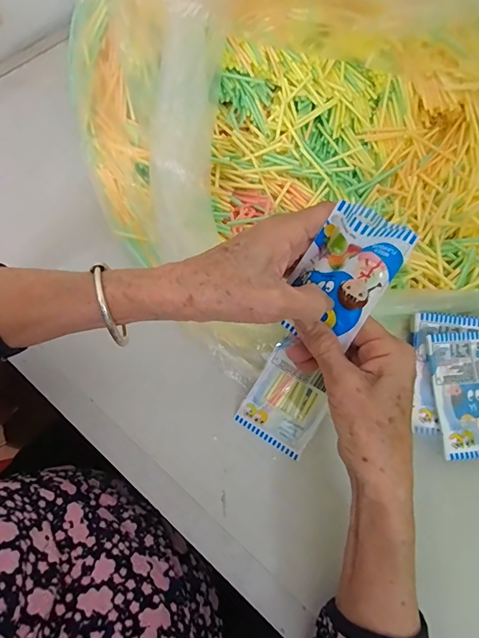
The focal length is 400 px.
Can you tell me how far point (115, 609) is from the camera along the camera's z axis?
0.915 ft

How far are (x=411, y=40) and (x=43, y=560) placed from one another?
1.927 ft

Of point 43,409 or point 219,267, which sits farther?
point 43,409

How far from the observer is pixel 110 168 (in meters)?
0.404

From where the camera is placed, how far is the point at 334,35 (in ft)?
1.470

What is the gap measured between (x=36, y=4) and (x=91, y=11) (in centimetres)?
20.3

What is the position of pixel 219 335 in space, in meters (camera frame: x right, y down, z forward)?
(-0.019, 0.015, 0.375)

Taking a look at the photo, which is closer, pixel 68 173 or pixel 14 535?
pixel 14 535

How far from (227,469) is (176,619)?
112mm

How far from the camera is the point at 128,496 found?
0.388 metres

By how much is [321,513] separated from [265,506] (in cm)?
4.7

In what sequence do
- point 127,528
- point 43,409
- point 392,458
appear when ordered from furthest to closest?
point 43,409, point 127,528, point 392,458

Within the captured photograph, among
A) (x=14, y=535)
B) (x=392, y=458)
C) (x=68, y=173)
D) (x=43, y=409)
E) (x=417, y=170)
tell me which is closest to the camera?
(x=392, y=458)

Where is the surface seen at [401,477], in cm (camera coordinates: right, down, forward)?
(9.5, 9.3, 23.4)

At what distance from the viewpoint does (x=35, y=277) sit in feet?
0.857

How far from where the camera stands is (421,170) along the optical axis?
43.6 centimetres

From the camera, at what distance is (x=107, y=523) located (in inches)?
12.95

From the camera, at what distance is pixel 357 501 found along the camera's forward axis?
0.254 meters

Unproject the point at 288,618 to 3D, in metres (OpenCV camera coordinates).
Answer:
(0.037, 0.223, 0.297)

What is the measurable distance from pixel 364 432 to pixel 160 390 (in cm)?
19.6

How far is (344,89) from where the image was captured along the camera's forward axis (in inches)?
17.79

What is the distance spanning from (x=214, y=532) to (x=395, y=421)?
17.8 cm
